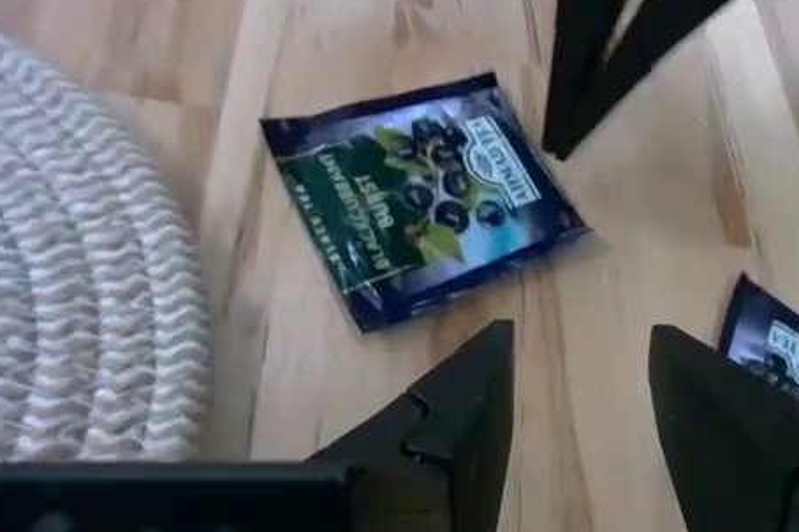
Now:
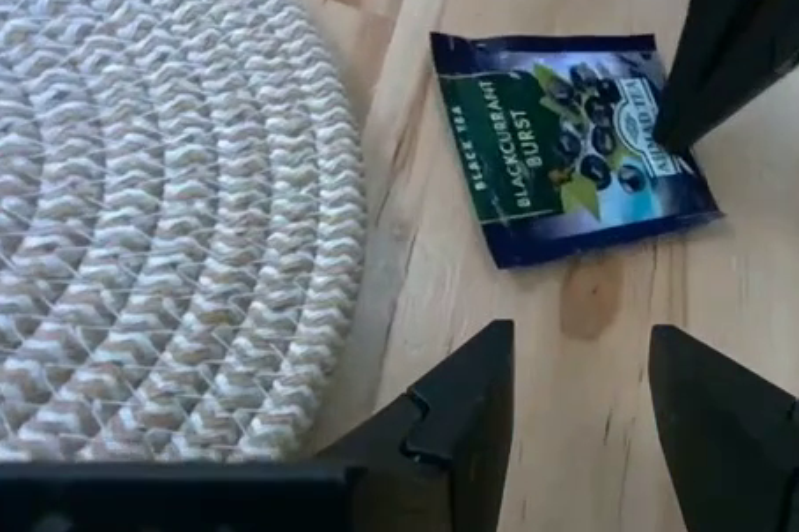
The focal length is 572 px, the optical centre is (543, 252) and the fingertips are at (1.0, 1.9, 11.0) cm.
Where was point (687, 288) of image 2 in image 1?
[560, 313]
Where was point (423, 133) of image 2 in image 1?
[264, 219]
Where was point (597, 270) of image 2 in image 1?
[465, 315]
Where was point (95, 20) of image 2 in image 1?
out of view
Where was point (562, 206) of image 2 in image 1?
[422, 259]
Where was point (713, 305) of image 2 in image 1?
[588, 324]
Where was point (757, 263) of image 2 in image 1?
[629, 274]
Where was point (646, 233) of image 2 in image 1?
[512, 266]
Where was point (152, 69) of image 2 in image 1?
out of view
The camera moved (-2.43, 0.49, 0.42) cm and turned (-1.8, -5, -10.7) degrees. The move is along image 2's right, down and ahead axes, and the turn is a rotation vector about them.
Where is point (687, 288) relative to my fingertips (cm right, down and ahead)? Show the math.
Match in image 1: (560, 313)
Lens distortion: small
Corrected for the turn = (560, 313) rotated by (1.8, 5, 10.7) degrees = (600, 302)
Parallax in x = 600 - 687 = -87 px
Pixels from centre = 600 - 543 = 57 px
Depth = (focal length · move right - pixels from centre · move ahead) / parallax = (572 · (-2.43) - 57 · 0.42) / (-87) = (-1389.96 - 23.94) / (-87) = -1413.9 / (-87) = 16.3 cm
Right of the camera = (x - centre x) · depth / focal length = (687 - 543) · 16.3 / 572 = 4.1 cm
Down from the camera = (y - centre y) · depth / focal length = (288 - 252) · 16.3 / 572 = 1.0 cm
From the fingertips = (right, down, depth) - fingertips = (4.1, 1.0, 16.3) - (1.0, 1.9, 11.0) = (3.1, -0.9, 5.3) cm
Between the fingers? no
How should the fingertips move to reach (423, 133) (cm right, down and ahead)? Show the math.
Match in image 1: (264, 219)
Lens distortion: small
Corrected for the turn = (264, 219) rotated by (1.8, 5, 10.7) degrees = (334, 158)
Parallax in x = 334 - 423 = -89 px
Pixels from centre = 334 - 543 = -209 px
Depth = (focal length · move right - pixels from centre · move ahead) / parallax = (572 · (-2.43) - (-209) · 0.42) / (-89) = (-1389.96 - (-87.78)) / (-89) = -1302.18 / (-89) = 14.6 cm
Right of the camera = (x - centre x) · depth / focal length = (423 - 543) · 14.6 / 572 = -3.1 cm
Down from the camera = (y - centre y) · depth / focal length = (133 - 252) · 14.6 / 572 = -3.0 cm
From the fingertips = (right, down, depth) - fingertips = (-3.1, -3.0, 14.6) - (1.0, 1.9, 11.0) = (-4.1, -4.9, 3.6) cm
Between the fingers? no
